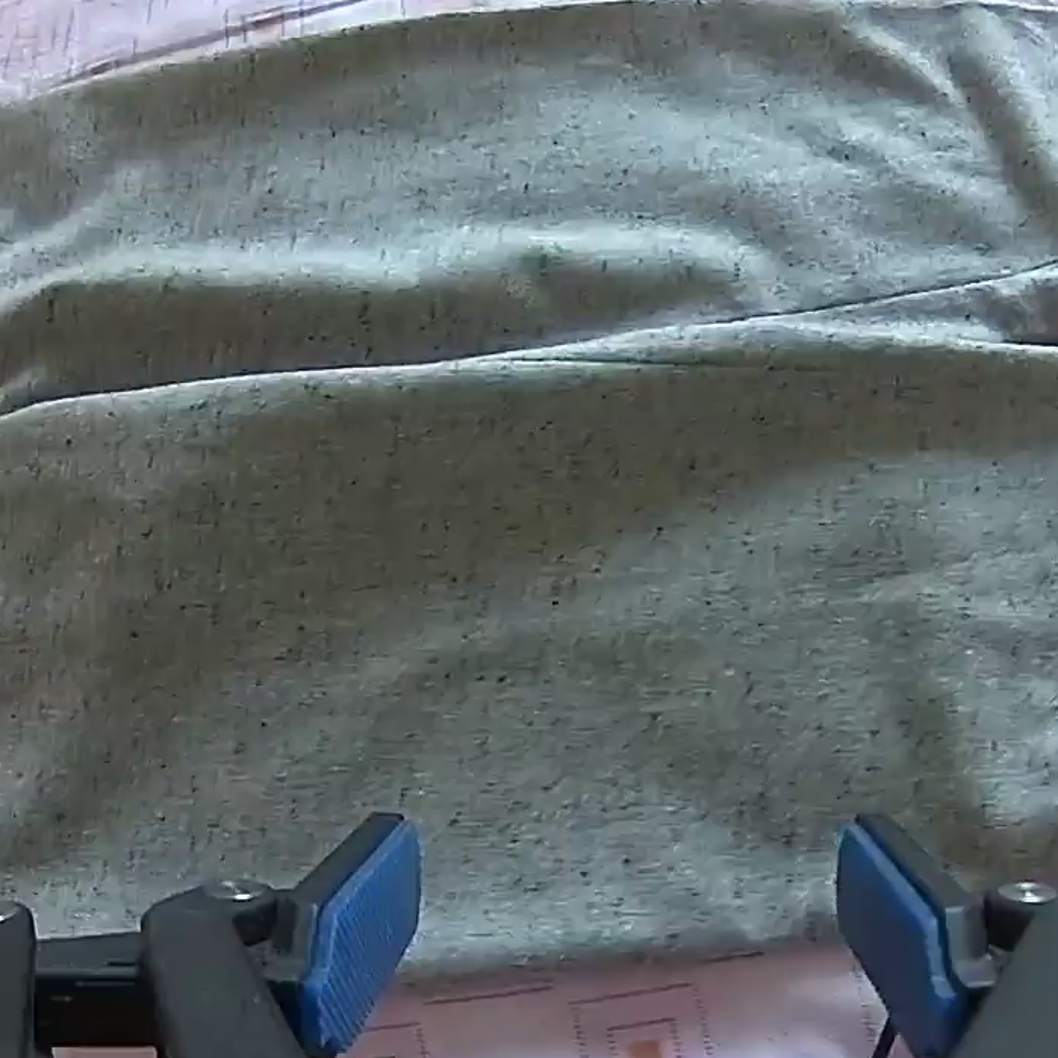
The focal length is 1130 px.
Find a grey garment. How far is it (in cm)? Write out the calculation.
Location: (639, 609)
Edges: (621, 338), (688, 949)
Span in the image = √((688 − 621)² + (949 − 338)²) = 615 px
Physical span ≈ 17.9 cm
Depth = focal length × physical span ÷ span in the image = 1130 × 17.9 ÷ 615 = 32.9 cm
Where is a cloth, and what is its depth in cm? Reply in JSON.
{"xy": [530, 432], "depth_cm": 33.4}
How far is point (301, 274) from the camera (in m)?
0.360
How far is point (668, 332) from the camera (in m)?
0.338
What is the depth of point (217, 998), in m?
0.081
